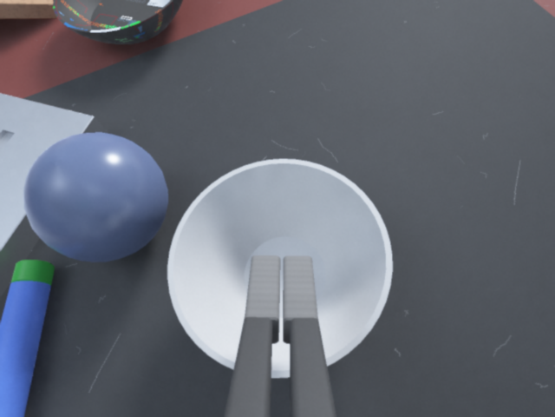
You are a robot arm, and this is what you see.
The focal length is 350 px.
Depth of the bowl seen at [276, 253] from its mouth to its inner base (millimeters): 36mm
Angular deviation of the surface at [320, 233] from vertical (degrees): 35°
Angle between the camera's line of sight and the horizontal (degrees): 64°
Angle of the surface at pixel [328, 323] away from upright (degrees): 35°
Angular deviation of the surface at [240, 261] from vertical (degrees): 36°
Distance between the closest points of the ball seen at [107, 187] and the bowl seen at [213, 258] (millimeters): 20mm
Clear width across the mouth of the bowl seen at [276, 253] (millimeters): 91mm
